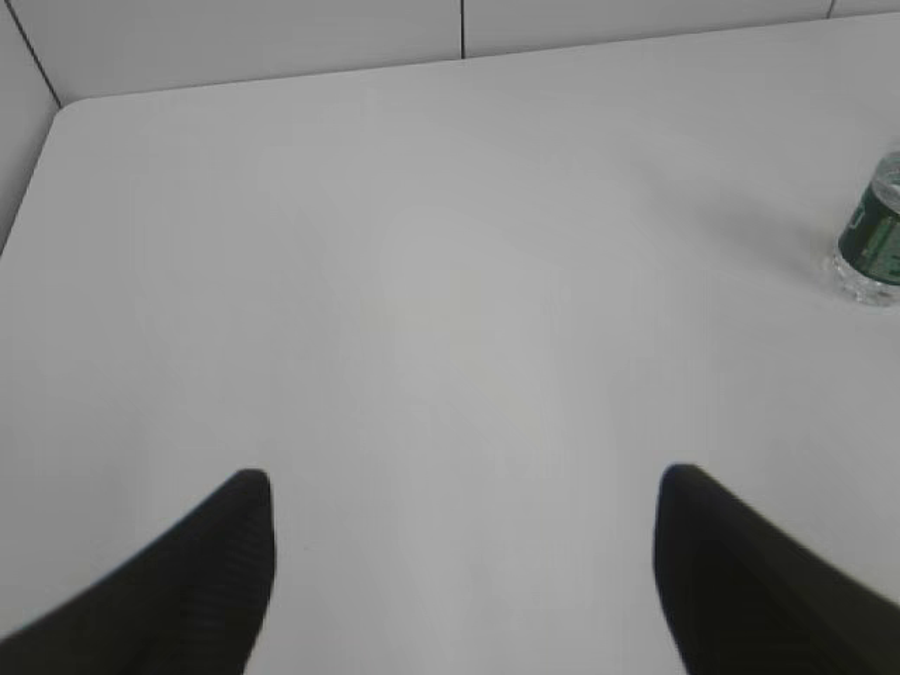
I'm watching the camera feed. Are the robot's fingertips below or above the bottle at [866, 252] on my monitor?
below

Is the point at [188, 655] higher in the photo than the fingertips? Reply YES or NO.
NO

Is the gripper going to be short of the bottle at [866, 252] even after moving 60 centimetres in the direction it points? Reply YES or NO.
NO

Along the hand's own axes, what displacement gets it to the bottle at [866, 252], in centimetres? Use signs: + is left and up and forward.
[-24.4, -3.9, 30.5]

